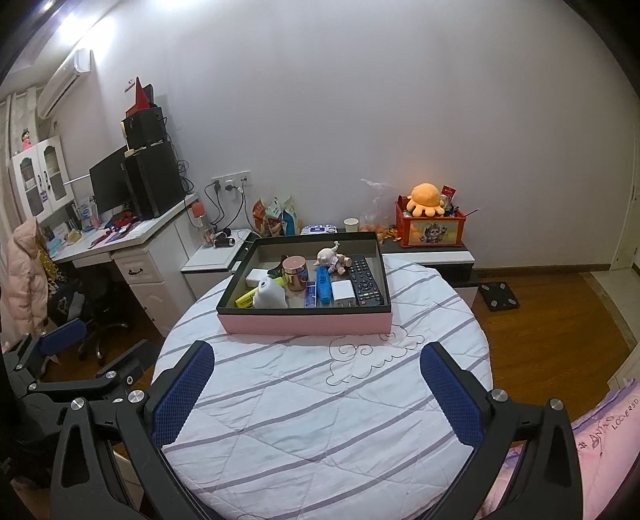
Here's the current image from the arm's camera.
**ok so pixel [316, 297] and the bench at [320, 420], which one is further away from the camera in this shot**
Pixel [316, 297] is more distant.

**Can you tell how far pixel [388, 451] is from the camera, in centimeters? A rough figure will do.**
I'd estimate 22 cm.

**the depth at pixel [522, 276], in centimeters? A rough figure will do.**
Pixel [522, 276] sits about 138 cm away.

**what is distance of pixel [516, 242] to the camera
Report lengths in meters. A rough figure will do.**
Approximately 1.25 m.

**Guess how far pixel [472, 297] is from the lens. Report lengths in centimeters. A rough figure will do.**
It's roughly 110 cm from the lens.

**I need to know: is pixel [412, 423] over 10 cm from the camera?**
yes

